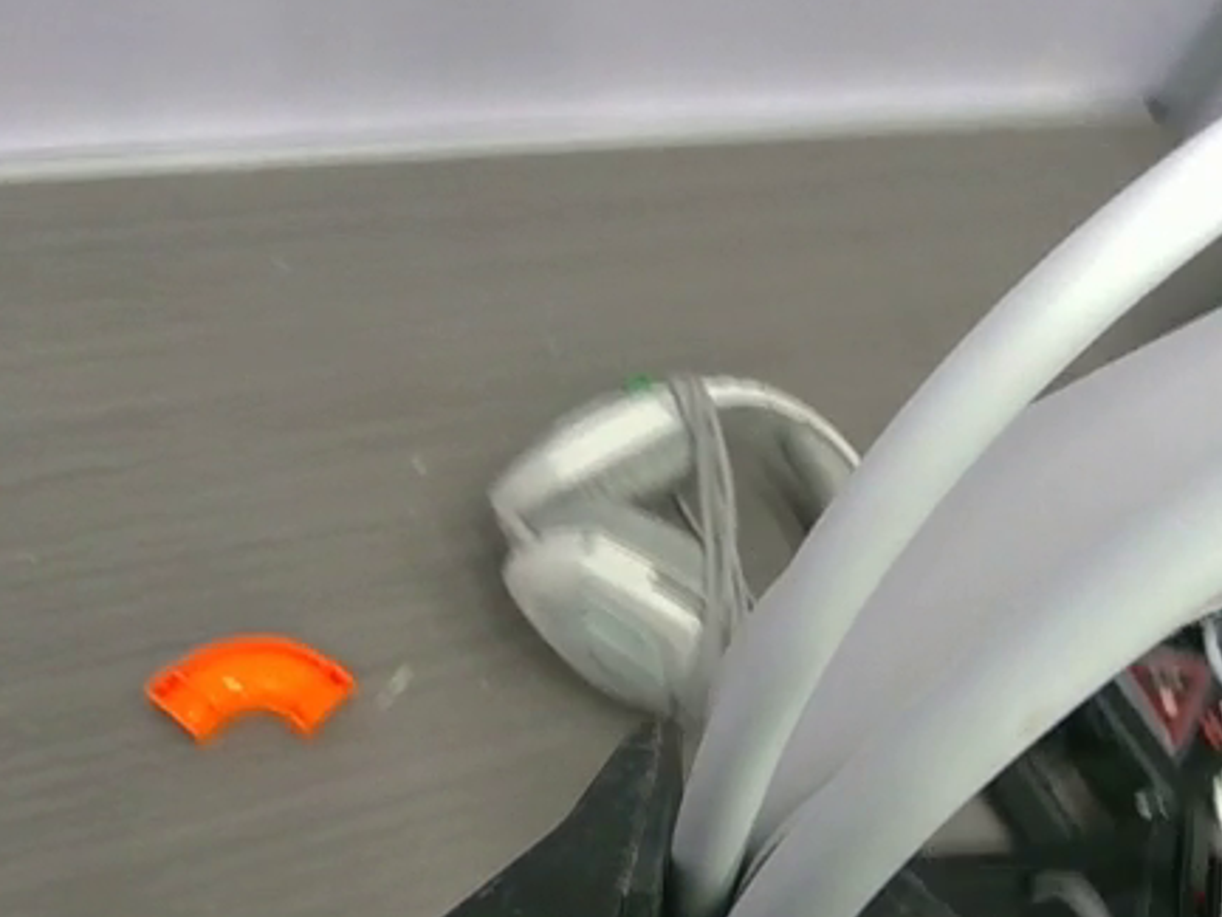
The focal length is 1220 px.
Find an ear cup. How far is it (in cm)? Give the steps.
Pixel: (602, 571)
Edges: (517, 548), (698, 639)
Span in pixels = sqrt((698 - 517)^2 + (639 - 548)^2) = 203 px
Real span: about 9.1 cm
Depth = focal length * real span / span in pixels = 1220 * 9.1 / 203 = 54.7 cm
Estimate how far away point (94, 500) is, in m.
0.583
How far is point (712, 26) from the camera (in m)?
0.758
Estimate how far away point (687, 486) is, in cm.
57.6
